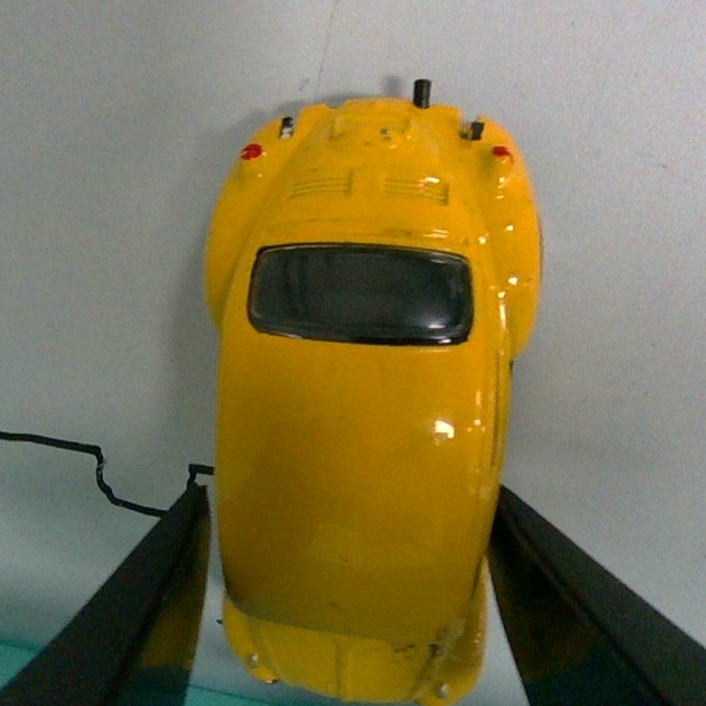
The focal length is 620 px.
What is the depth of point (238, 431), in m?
0.081
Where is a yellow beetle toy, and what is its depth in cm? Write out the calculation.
Location: (366, 412)
Edges: (217, 373), (508, 405)
Span in the image = √((508 - 217)² + (405 - 373)²) = 293 px
Physical span ≈ 3.7 cm
Distance from the camera = focal length × physical span / span in the image = 620 × 3.7 / 293 = 7.8 cm
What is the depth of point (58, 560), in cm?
15.2
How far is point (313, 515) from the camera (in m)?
0.079
